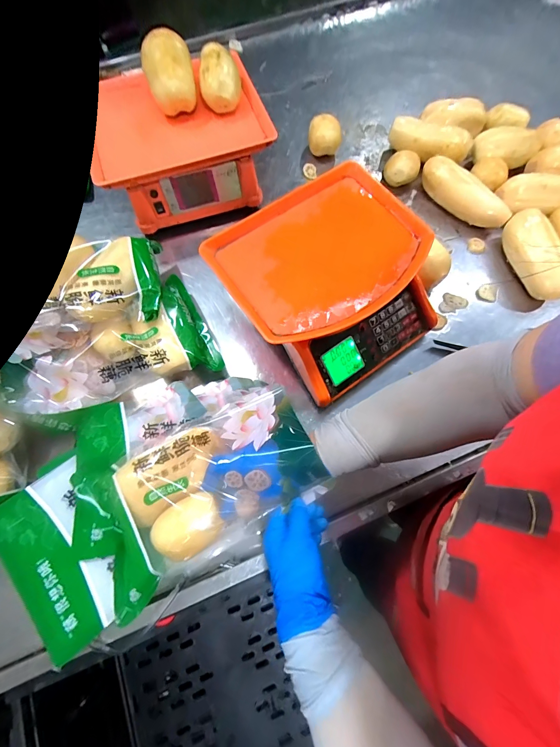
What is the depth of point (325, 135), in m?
0.634
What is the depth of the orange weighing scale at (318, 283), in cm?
48.8
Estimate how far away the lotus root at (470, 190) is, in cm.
59.4
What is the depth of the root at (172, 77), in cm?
53.7
